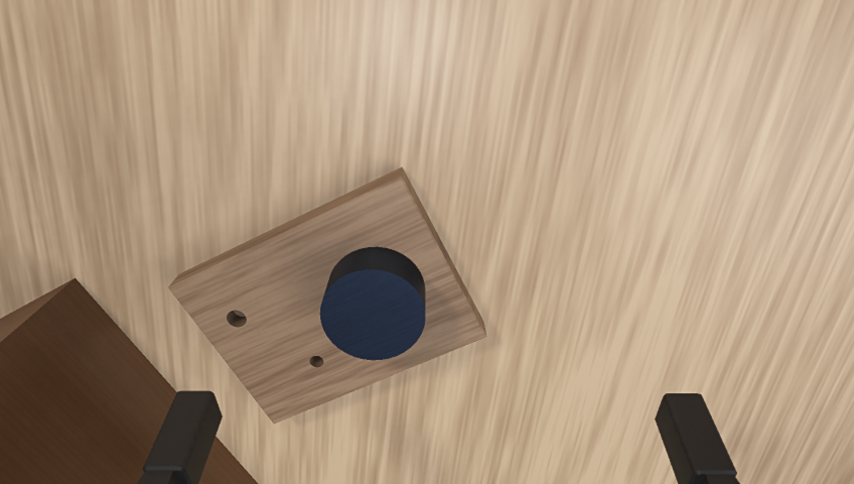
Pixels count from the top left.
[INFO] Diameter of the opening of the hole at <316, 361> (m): 0.005
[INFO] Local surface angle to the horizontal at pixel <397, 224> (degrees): 0
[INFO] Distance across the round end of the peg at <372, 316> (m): 0.030
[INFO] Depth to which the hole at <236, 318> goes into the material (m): 0.006
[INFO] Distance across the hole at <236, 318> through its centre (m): 0.006
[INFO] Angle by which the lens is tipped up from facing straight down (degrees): 24
